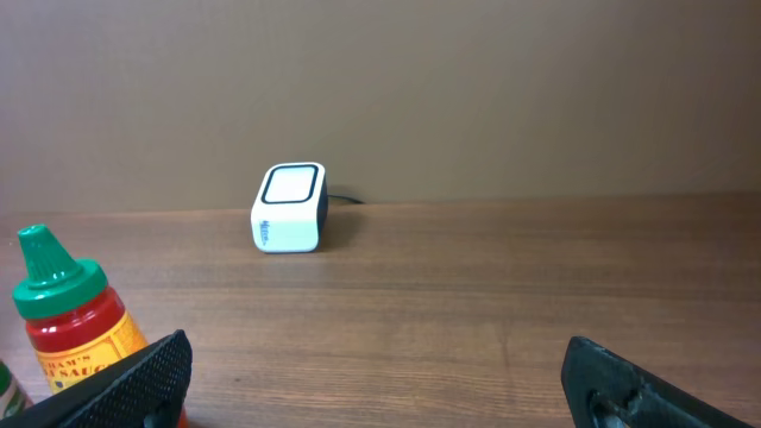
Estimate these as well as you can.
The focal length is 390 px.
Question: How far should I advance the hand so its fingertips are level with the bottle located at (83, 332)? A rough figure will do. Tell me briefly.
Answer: Roughly 0.09 m ahead of the tips.

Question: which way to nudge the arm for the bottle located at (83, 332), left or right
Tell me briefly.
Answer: Left, I think.

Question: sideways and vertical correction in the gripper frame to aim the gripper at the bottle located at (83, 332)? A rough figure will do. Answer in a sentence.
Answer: It's 0.16 m to the left and 0.07 m down.

